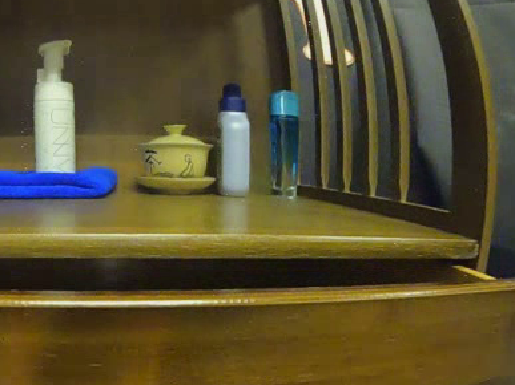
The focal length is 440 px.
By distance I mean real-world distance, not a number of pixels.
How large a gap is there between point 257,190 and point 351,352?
0.43m

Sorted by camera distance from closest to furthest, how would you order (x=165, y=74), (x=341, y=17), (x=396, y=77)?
(x=396, y=77) < (x=341, y=17) < (x=165, y=74)

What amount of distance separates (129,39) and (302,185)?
0.31 meters

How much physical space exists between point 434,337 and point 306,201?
32.1cm

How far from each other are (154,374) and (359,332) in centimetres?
7.9

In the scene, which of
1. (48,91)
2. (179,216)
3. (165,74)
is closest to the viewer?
(179,216)

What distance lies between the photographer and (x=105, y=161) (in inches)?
21.02

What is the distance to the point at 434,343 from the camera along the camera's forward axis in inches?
6.80

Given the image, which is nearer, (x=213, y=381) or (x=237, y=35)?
(x=213, y=381)

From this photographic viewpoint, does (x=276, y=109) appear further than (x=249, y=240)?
Yes

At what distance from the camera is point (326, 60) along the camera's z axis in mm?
516

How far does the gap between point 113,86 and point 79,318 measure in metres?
0.48

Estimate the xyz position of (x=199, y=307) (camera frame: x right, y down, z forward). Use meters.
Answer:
(-0.018, 0.042, 0.134)

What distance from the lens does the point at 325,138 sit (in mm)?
518

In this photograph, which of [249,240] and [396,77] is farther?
[396,77]

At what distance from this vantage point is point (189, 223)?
25.7cm

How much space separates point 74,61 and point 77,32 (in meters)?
0.05

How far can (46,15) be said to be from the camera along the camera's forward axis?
0.50m

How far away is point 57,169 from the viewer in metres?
0.41

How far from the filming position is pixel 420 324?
16.7 centimetres

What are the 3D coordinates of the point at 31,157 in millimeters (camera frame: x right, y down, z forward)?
(-278, -59, 497)

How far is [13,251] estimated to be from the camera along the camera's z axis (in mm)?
188

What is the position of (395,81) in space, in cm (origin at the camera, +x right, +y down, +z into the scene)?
(13.5, -11.6, 37.0)
